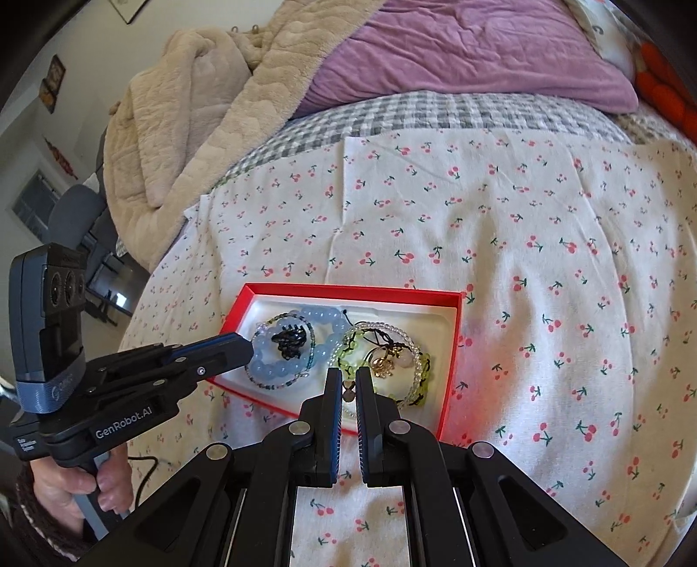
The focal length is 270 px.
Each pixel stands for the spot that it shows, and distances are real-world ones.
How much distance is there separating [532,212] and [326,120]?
37.0 cm

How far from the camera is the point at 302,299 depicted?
0.208m

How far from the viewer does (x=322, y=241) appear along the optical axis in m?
0.281

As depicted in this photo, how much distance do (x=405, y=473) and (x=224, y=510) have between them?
0.163 feet

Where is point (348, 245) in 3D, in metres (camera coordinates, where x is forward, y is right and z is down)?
(0.263, -0.001, -0.061)

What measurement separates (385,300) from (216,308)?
217mm

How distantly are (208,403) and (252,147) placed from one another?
478mm

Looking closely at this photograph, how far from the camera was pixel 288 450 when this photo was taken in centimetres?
6.8

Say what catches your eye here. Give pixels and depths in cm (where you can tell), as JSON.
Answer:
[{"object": "purple pillow", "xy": [471, 48]}, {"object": "beige blanket", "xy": [196, 114], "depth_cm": 51.8}, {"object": "small pinkish earring", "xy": [349, 393]}, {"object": "red jewelry box", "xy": [453, 349], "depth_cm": 14.4}, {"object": "chair", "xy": [74, 214]}, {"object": "blue bead bracelet", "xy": [323, 316]}]

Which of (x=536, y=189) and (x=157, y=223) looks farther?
(x=157, y=223)

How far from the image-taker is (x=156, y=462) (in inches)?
8.72

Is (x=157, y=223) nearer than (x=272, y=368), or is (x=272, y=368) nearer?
(x=272, y=368)

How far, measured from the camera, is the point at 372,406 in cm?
8.9

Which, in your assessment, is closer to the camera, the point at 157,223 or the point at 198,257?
the point at 198,257

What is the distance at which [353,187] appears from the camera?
298 mm

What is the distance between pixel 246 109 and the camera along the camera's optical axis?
0.465 metres

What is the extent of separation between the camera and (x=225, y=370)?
15.0cm

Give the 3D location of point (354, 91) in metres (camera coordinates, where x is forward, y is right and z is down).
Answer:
(0.412, 0.010, -0.433)
